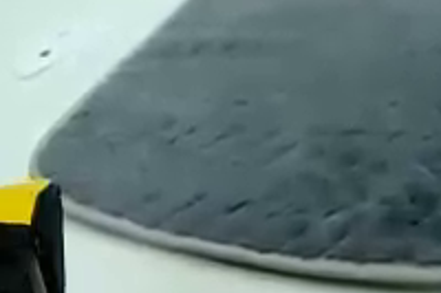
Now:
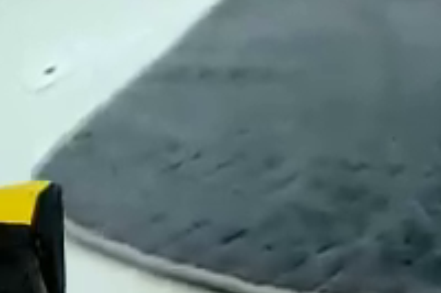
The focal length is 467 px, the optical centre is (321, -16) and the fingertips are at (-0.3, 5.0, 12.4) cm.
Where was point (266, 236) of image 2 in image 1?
[269, 204]
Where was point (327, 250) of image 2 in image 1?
[333, 214]
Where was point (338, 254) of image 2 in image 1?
[344, 218]
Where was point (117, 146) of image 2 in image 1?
[114, 124]
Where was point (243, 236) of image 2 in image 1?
[246, 206]
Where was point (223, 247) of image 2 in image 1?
[227, 218]
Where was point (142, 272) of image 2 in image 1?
[144, 246]
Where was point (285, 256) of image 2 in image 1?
[289, 224]
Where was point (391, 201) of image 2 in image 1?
[392, 164]
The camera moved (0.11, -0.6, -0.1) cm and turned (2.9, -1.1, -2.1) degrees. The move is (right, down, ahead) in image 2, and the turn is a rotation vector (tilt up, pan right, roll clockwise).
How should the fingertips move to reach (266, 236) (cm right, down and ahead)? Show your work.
Same point in image 1: (269, 204)
Lens distortion: too large to triangulate
Depth: about 16.5 cm
Right of the camera: about -2.2 cm
Down from the camera: about 10.0 cm
Offset = (right, down, depth) - fingertips = (-2.2, 10.0, 16.5) - (-0.3, 5.0, 12.4) = (-1.9, 5.0, 4.1) cm
Is that point where the fingertips would close? no
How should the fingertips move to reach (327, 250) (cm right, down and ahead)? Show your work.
Same point in image 1: (333, 214)
Lens distortion: too large to triangulate
Depth: about 15.6 cm
Right of the camera: about 0.2 cm
Down from the camera: about 10.0 cm
Offset = (right, down, depth) - fingertips = (0.2, 10.0, 15.6) - (-0.3, 5.0, 12.4) = (0.5, 5.0, 3.2) cm
Is that point where the fingertips would close? no
